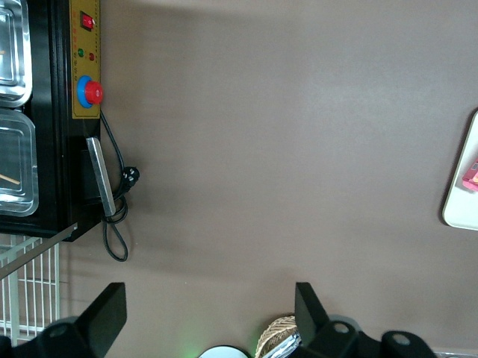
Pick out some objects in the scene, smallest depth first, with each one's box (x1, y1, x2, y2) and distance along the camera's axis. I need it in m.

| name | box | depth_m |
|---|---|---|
| clear plastic container | [0, 109, 38, 216] | 0.483 |
| white tray | [443, 112, 478, 230] | 0.601 |
| wicker basket | [255, 315, 297, 358] | 0.645 |
| white wire rack | [0, 235, 60, 345] | 0.700 |

